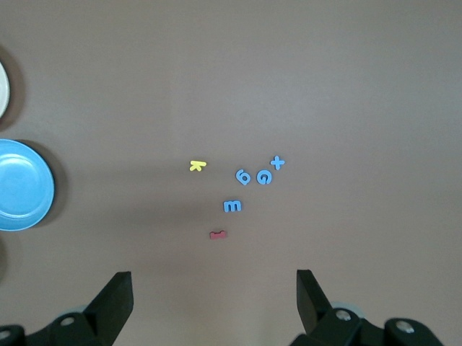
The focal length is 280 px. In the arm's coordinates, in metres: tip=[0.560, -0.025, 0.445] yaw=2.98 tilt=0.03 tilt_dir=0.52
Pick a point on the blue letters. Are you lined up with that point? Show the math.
Blue letters: pixel (246, 179)
Where the gripper would land: (229, 174)
Offset right in the picture ≈ 0.036 m
Offset up in the picture ≈ -0.010 m
Picture right, in the arm's axes = (cos(yaw), sin(yaw)) = (cos(2.98), sin(2.98)) = (-0.987, 0.161)
Picture up, in the arm's axes = (-sin(yaw), cos(yaw)) = (-0.161, -0.987)
Move = offset right × picture right + offset up × picture up = 0.036 × (-0.987, 0.161) + (-0.010) × (-0.161, -0.987) = (-0.034, 0.016) m
Goal = tip + move = (0.560, -0.025) + (-0.034, 0.016) = (0.526, -0.009) m
Length of the move = √((-0.034)² + 0.016²) = 0.038 m
Lined up (within 0.02 m)? 0.038 ≥ 0.02, so no
